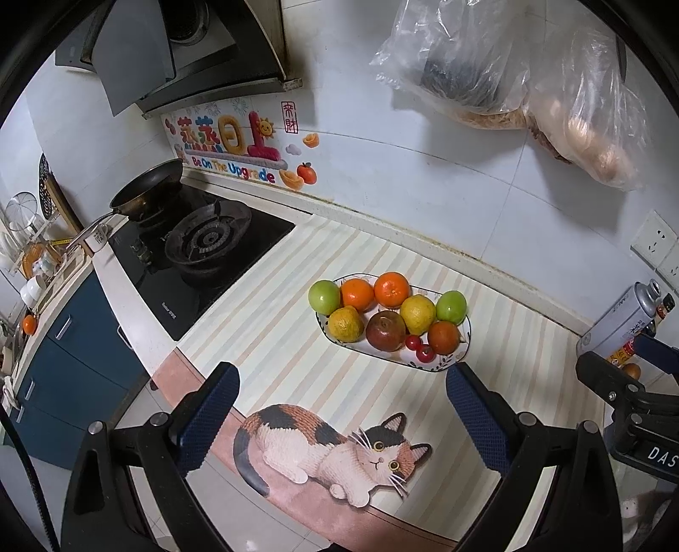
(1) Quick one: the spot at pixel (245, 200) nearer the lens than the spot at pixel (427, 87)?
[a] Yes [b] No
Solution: b
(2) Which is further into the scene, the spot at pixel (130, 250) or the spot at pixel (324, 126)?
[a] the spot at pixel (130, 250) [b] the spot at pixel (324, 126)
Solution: a
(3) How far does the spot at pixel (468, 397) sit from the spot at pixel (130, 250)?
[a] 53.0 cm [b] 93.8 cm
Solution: b
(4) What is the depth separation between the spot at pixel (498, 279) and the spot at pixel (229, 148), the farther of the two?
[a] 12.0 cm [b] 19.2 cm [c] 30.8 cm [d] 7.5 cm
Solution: b
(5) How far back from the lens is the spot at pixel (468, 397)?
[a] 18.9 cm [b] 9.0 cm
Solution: b
